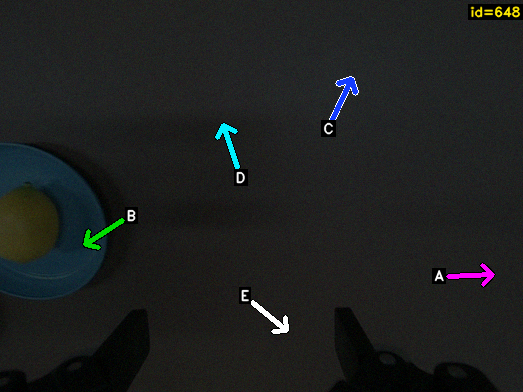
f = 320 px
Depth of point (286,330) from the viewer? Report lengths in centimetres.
43.5 cm

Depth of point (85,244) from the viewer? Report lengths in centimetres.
39.6 cm

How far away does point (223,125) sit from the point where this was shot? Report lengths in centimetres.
36.1 cm

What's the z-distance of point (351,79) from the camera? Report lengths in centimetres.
34.4 cm

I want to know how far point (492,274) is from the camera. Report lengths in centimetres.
40.4 cm

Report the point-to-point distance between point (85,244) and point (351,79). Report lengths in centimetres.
37.6 cm

